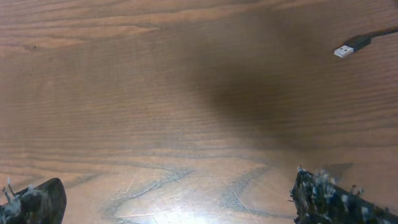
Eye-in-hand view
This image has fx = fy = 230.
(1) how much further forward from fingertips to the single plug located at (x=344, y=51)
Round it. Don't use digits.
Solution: Seven inches
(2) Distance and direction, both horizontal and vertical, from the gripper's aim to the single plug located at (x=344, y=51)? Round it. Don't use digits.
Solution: Seven inches right, one inch up
